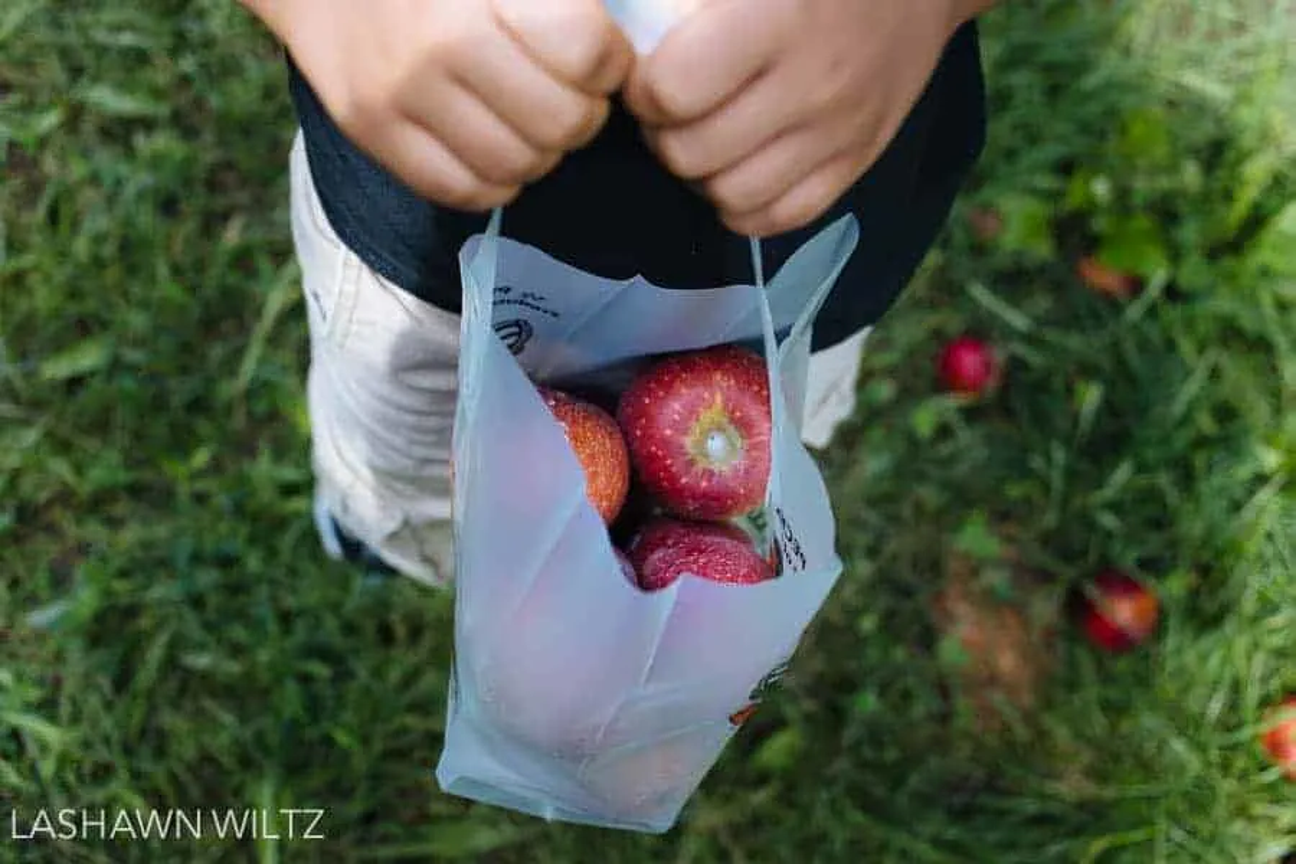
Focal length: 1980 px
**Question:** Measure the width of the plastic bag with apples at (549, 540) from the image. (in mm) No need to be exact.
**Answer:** Approximately 172 mm.

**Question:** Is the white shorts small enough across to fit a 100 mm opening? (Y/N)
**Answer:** N

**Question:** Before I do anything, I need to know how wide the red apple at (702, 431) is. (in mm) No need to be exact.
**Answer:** I'd estimate 70 mm.

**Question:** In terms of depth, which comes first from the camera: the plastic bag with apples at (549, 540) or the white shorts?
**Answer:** It looks like the plastic bag with apples is nearer.

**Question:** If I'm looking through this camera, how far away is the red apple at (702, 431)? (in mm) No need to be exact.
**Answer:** The camera is 943 mm from the red apple at (702, 431).

